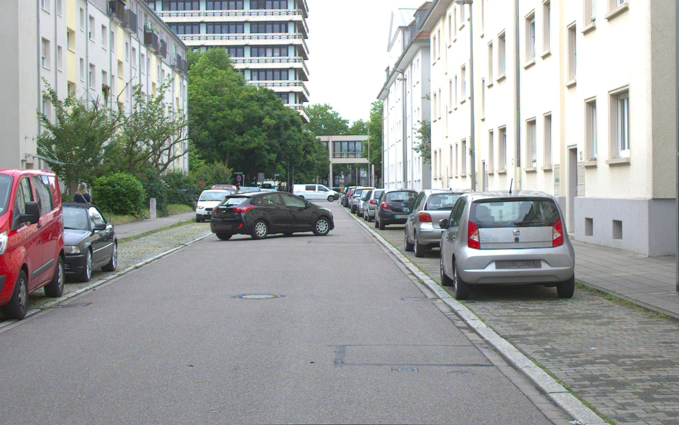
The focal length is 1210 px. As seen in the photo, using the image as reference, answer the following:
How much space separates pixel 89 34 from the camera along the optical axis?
65839 millimetres

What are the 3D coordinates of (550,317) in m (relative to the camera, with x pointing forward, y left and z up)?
(14.42, -2.53, -1.29)

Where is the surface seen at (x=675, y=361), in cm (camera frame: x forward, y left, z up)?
(1055, -295, -132)

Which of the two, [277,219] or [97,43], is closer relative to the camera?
[277,219]

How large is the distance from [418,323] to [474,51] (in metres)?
37.3

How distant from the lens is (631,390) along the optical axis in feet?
30.2

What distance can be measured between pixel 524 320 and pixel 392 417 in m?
6.18

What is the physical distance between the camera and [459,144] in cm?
5815

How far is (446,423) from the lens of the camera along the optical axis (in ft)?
26.2

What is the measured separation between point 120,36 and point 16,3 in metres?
39.4

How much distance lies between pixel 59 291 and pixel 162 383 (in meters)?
9.34

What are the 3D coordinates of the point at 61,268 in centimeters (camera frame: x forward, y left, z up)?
(1778, 405, -88)

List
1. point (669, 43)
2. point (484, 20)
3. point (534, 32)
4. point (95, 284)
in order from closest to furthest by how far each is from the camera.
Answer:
point (95, 284), point (669, 43), point (534, 32), point (484, 20)

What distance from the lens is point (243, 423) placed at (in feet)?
26.1

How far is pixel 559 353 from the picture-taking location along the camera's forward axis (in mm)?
11185

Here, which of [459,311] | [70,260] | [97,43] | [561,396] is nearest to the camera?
[561,396]

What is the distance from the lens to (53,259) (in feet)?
55.7

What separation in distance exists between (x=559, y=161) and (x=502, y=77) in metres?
10.1

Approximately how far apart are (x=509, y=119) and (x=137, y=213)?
59.4 feet

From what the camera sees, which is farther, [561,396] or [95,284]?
[95,284]

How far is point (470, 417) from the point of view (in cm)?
816

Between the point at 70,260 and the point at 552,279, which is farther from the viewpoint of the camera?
the point at 70,260

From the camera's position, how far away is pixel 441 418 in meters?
8.19
